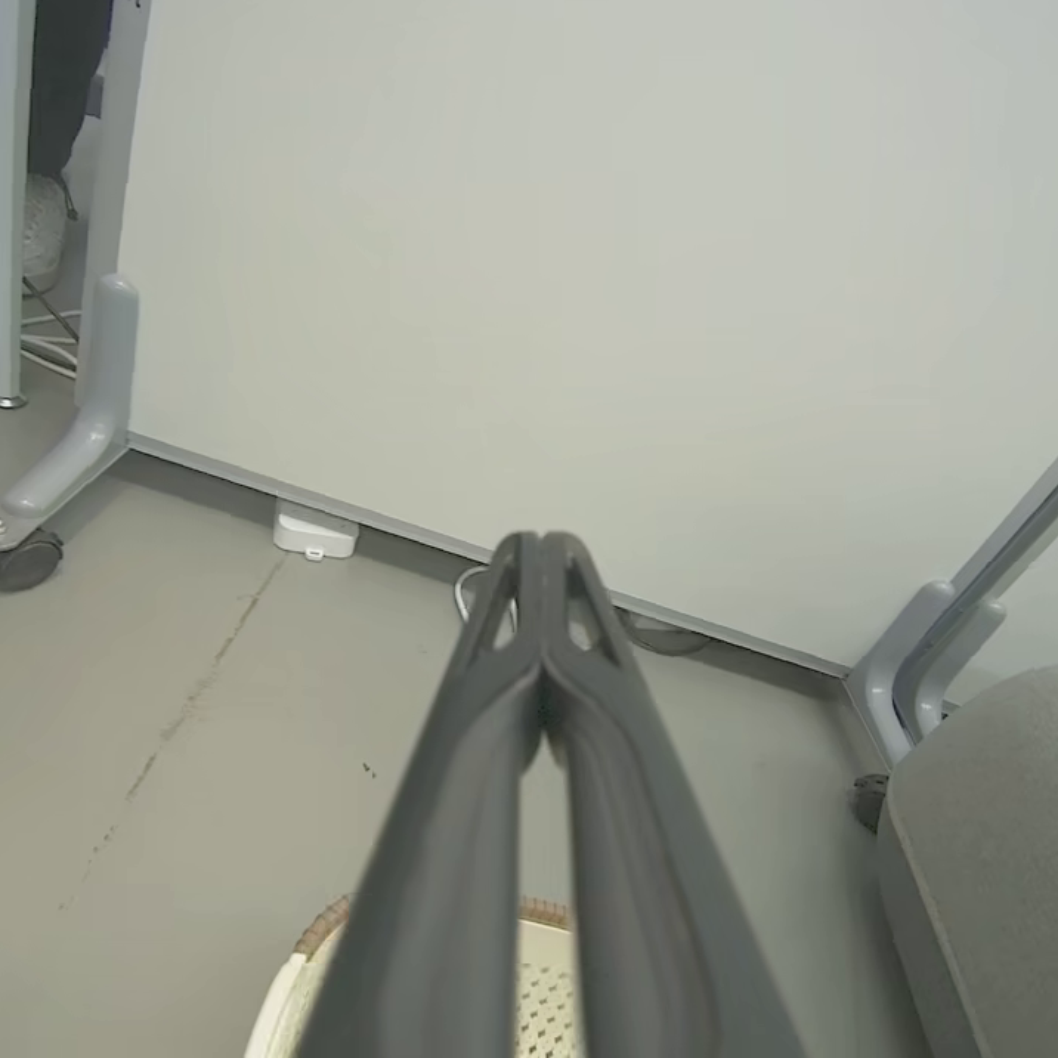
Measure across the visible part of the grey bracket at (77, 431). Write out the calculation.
True span ≈ 24.2 cm
Edge pixels: (23, 540), (138, 313)
Span in the image = √((138 − 23)² + (540 − 313)²) = 254 px
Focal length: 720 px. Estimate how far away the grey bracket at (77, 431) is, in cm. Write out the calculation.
Depth = focal length × true span ÷ span in the image = 720 × 24.2 ÷ 254 = 68.6 cm
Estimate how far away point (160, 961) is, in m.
0.469
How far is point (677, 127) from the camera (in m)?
0.613
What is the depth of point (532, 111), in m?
0.609
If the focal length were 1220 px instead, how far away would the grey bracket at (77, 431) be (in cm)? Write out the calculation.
Depth = focal length × true span ÷ span in the image = 1220 × 24.2 ÷ 254 = 116.2 cm
